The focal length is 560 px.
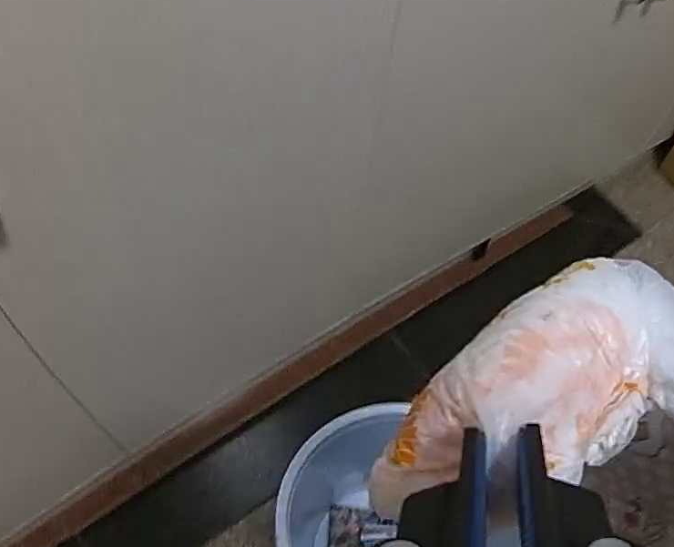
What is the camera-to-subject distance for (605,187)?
1133mm

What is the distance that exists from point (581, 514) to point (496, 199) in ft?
2.63

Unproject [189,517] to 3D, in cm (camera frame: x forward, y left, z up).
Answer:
(73.5, 22.9, -33.7)

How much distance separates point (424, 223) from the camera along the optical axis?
753 millimetres

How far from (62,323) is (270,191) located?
0.23 metres

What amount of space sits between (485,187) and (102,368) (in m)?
0.56

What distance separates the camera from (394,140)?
0.56m

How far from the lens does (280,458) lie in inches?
31.16

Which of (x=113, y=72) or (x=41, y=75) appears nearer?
(x=41, y=75)

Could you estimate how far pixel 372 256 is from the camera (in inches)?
28.83

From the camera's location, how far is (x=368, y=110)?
0.51 m

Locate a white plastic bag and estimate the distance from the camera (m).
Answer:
(582,369), 0.135 m

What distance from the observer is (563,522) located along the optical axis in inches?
3.11

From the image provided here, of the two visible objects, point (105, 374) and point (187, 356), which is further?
point (187, 356)

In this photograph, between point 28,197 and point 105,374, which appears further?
point 105,374

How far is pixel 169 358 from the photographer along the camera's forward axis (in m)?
0.61

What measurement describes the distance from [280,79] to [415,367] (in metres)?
0.58

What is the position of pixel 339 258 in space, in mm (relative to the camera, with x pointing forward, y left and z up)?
(685, -3, 18)
